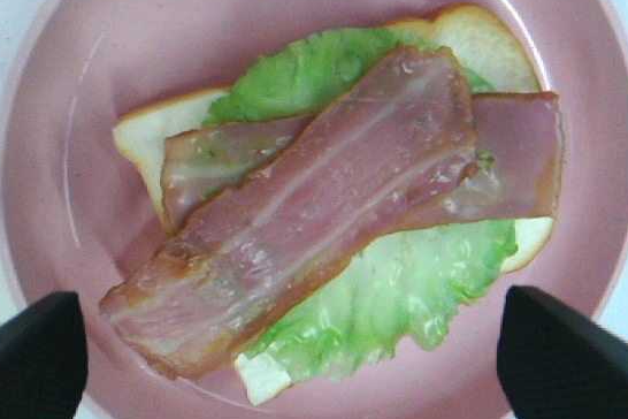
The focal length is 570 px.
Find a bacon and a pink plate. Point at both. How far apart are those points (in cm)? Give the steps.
Bacon: at (390, 147), depth ≈ 17.4 cm
Pink plate: at (160, 14), depth ≈ 18.2 cm
Difference in the image plane ≈ 8.4 cm
Depth difference = 18.2 - 17.4 = 0.8 cm
Total distance = √(difference in the image plane² + depth difference²) = √(8.4² + 0.8²) = 8.4 cm
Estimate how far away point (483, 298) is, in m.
0.224
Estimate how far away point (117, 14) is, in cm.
17.7
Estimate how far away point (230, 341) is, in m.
0.182
